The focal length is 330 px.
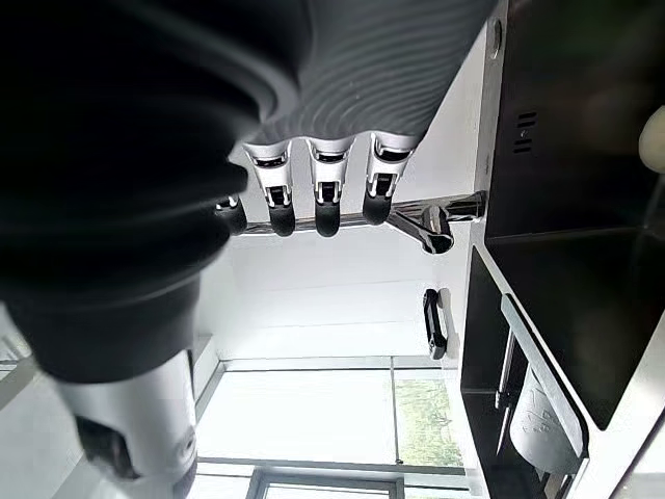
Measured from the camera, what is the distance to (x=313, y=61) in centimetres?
6.3

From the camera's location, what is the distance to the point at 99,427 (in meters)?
0.065

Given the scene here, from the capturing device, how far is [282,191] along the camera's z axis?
0.176 m

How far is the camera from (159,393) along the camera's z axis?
0.067 meters

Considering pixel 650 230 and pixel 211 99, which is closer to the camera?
pixel 211 99

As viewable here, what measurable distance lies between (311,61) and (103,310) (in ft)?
0.190

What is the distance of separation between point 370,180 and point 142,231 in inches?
5.48

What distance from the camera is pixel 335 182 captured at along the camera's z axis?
6.73 inches

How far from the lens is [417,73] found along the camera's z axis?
0.074 m

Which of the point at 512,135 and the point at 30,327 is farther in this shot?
the point at 512,135

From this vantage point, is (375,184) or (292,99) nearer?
(292,99)

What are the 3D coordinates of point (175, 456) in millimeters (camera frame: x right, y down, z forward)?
(-32, 43, 74)

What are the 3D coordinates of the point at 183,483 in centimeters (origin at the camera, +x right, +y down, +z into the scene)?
(-3.1, 5.2, 7.8)

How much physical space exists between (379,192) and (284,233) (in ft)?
0.221

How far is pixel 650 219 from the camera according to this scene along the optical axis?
0.435 meters

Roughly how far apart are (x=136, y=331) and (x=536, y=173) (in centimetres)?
51.4

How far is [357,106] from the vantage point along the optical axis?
81 millimetres

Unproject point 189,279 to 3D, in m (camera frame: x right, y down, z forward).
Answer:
(-0.024, 0.002, 0.061)

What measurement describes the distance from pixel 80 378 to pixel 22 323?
13 millimetres

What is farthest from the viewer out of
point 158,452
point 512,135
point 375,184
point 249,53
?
point 512,135

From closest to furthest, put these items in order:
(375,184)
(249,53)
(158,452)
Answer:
(249,53)
(158,452)
(375,184)

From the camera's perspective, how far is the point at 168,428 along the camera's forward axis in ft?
0.233

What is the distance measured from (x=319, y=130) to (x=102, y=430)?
0.279 ft
